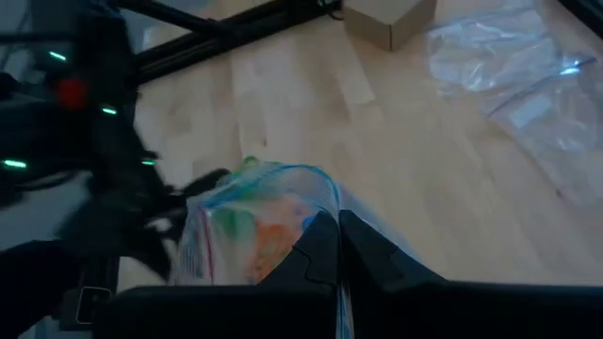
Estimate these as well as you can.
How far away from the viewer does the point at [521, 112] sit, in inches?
The camera is 14.7 in from the point at [521, 112].
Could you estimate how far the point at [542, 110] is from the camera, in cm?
The camera is 36.8 cm from the point at [542, 110].
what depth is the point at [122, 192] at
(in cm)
It's 25.5 cm away.
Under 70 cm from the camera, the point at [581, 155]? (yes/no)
Yes
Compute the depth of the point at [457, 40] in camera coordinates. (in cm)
It's 45.5 cm away.
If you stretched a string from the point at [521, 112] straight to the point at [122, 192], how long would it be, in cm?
Around 44.7 cm, point to point.
